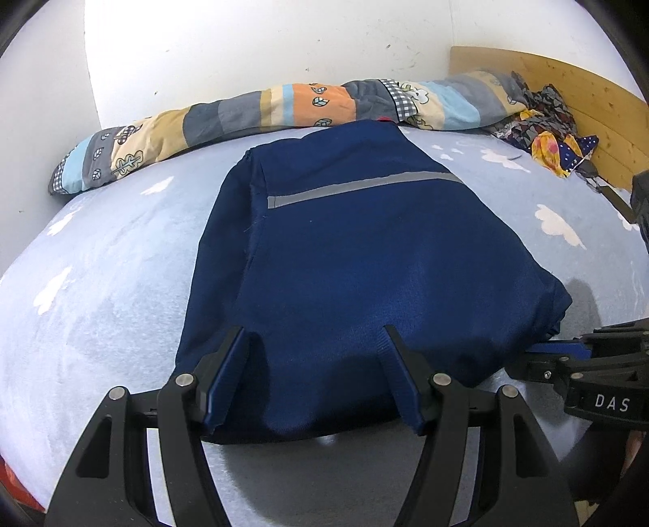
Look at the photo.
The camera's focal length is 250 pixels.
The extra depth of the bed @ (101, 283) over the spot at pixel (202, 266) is 4.5 centimetres.
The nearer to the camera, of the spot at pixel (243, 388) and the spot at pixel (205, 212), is the spot at pixel (243, 388).
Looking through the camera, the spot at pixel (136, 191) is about 42.4 centimetres away.
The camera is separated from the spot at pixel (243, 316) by 12.5 centimetres.
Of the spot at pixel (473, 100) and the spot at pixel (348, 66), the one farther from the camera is the spot at pixel (348, 66).
